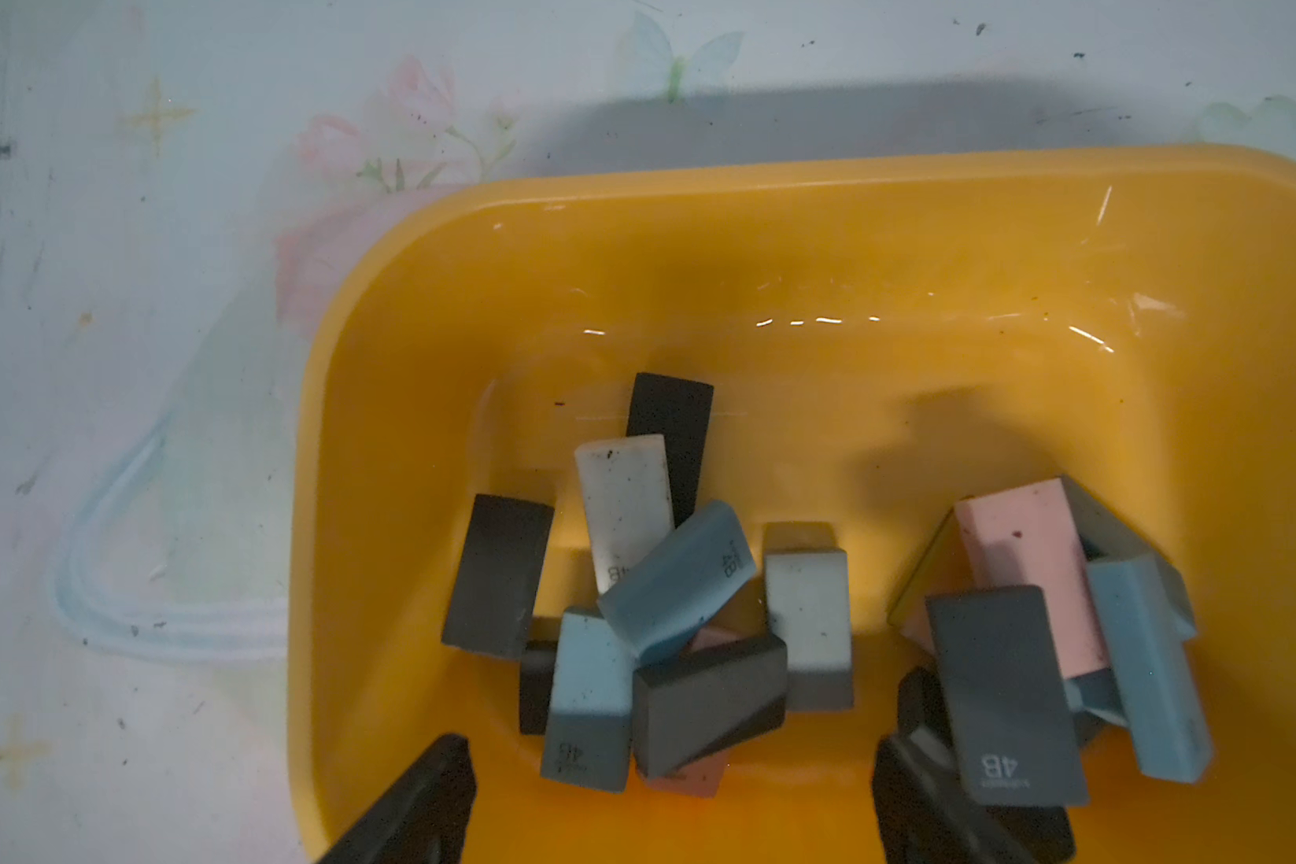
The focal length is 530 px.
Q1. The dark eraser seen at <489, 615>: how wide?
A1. 0.026 m

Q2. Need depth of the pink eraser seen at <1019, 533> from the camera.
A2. 0.136 m

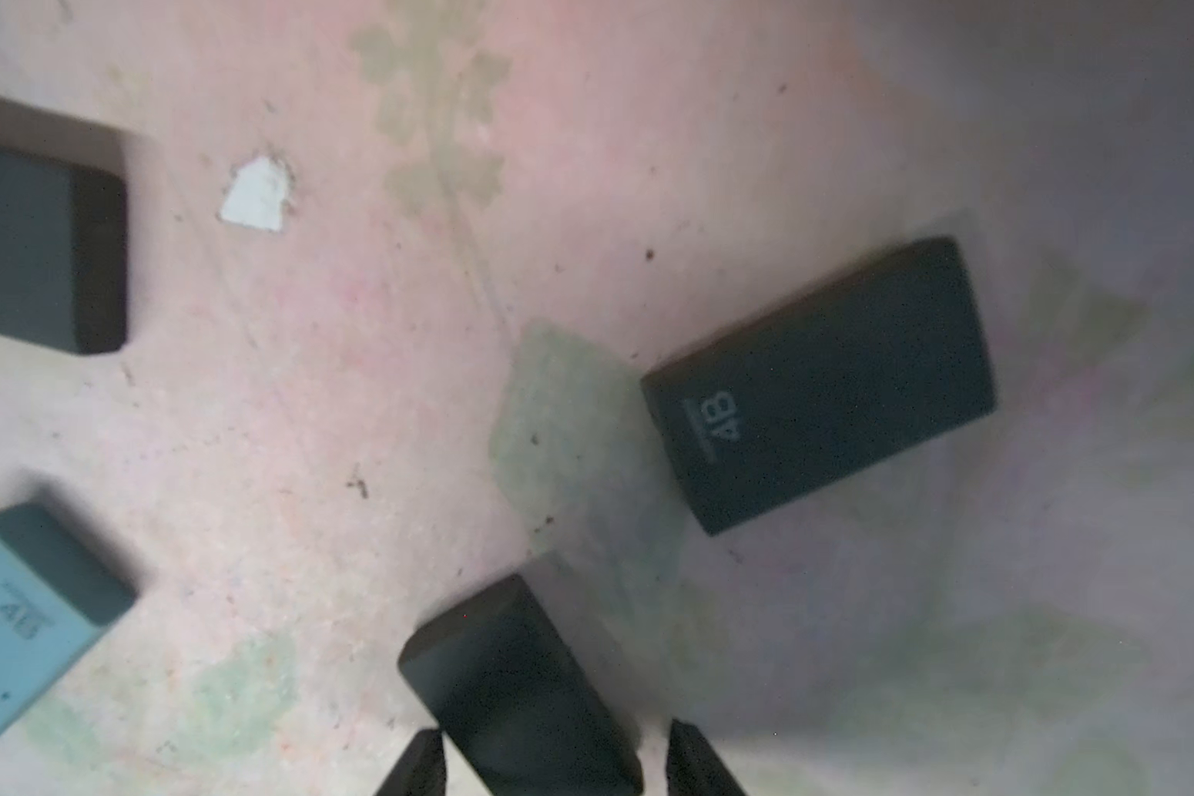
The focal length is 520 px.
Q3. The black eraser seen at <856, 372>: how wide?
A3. 0.025 m

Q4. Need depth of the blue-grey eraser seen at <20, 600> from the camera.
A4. 0.088 m

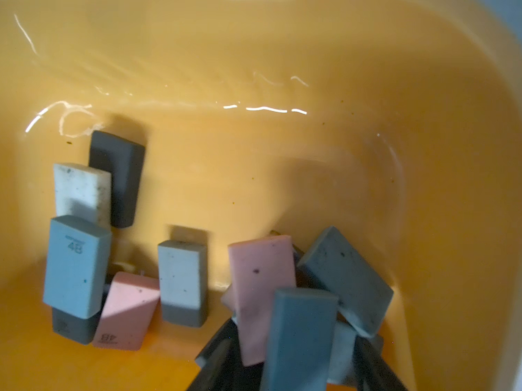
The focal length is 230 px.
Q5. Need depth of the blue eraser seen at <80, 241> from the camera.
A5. 0.111 m

